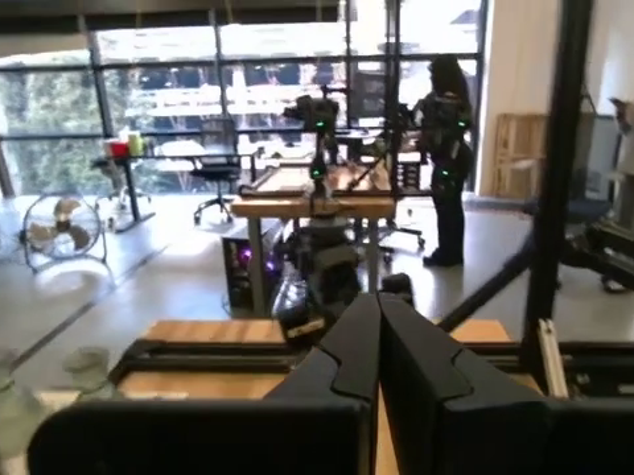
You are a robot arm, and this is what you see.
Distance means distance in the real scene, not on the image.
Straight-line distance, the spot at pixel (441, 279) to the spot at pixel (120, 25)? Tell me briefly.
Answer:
My estimate is 4.43 m.
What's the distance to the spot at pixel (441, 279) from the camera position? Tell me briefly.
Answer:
I'd estimate 3.26 m.
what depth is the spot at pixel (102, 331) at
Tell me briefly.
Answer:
The camera is 2.79 m from the spot at pixel (102, 331).
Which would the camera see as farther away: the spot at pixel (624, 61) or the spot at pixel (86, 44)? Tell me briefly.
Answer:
Farther: the spot at pixel (86, 44)
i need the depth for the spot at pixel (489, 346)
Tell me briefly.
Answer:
The spot at pixel (489, 346) sits about 0.82 m away.
